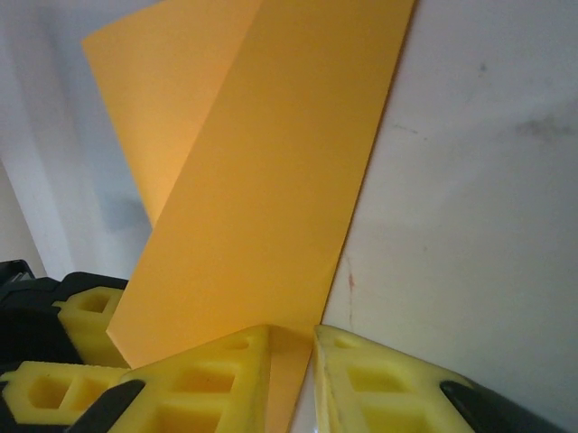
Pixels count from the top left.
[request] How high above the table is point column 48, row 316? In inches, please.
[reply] 1.9 inches
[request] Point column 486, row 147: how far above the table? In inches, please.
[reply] 0.0 inches
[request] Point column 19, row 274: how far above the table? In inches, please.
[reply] 2.0 inches
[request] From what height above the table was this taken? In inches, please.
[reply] 2.2 inches
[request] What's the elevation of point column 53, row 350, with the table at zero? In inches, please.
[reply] 2.0 inches
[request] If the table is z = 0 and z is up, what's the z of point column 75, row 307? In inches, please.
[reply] 1.5 inches
